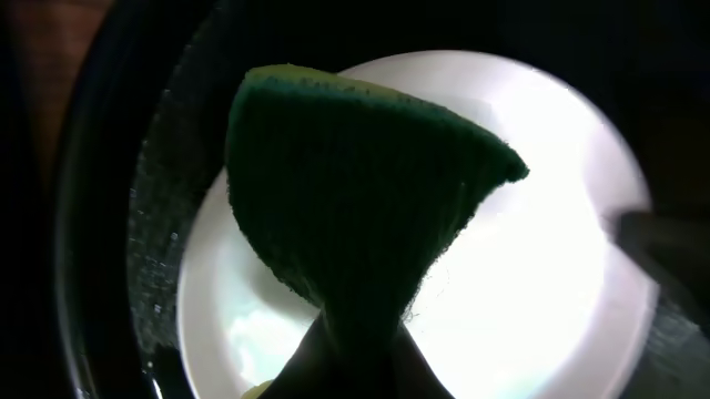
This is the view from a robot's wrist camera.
(1) Could you check which is nearer to the camera, the spot at pixel (366, 130) or the spot at pixel (518, 261)?
Solution: the spot at pixel (366, 130)
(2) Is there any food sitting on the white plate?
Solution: No, none visible
(3) The spot at pixel (282, 111) vs the spot at pixel (78, 43): is the first one farther from the camera? True or false?
Solution: false
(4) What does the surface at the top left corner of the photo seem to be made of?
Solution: Brown wood
(5) i need the depth for the dark green sponge located at (355, 188)
Solution: around 2.8 inches
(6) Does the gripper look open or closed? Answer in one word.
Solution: Closed
